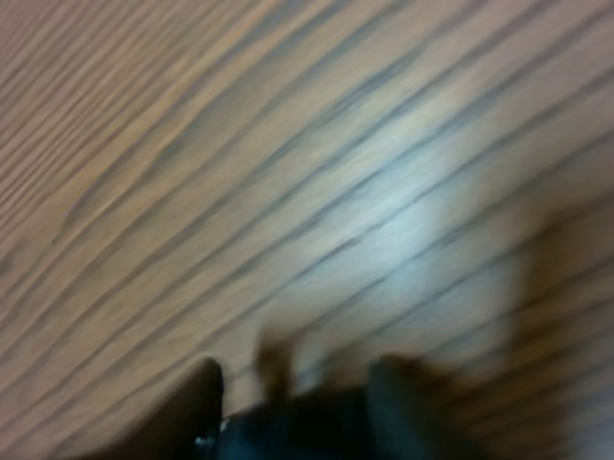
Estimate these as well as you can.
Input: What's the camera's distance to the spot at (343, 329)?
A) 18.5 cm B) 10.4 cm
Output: B
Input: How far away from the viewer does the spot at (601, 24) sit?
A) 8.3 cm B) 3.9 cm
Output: A
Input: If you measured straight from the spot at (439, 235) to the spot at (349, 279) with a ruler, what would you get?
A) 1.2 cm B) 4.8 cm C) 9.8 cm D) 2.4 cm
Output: D
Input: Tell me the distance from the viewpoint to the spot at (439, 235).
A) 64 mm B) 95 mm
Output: B
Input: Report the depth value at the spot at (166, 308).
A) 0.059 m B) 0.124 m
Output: B
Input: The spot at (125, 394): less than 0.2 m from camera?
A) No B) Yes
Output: B
